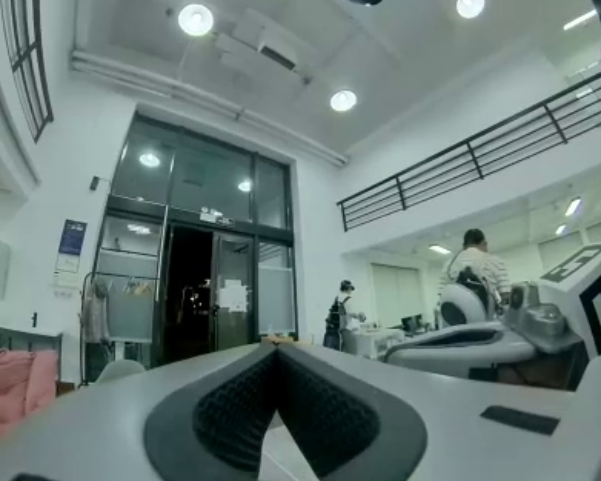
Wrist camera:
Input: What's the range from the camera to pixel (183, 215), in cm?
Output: 351.5 centimeters
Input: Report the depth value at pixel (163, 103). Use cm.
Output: 340.5 centimeters
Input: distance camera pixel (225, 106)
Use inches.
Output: 151.8 inches
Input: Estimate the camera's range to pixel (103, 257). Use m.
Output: 2.583 meters
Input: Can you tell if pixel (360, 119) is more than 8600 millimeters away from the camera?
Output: no
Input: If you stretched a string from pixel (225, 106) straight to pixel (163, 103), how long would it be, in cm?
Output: 115.5 centimeters
